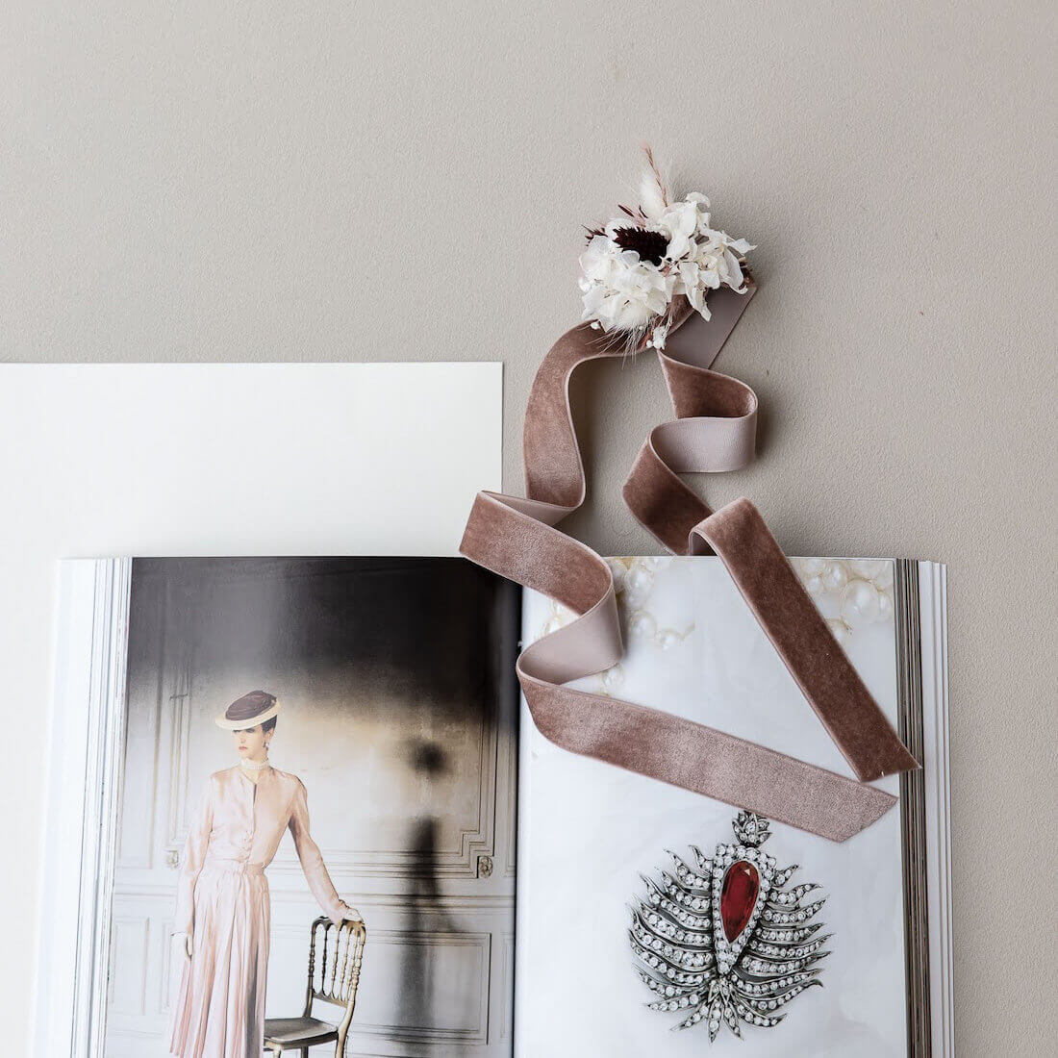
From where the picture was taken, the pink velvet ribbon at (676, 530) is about 62.3 centimetres away.
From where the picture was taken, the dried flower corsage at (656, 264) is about 61.3 centimetres away.
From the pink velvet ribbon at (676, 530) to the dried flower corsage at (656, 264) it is 13.2 centimetres.
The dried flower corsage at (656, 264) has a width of 7.7 centimetres.
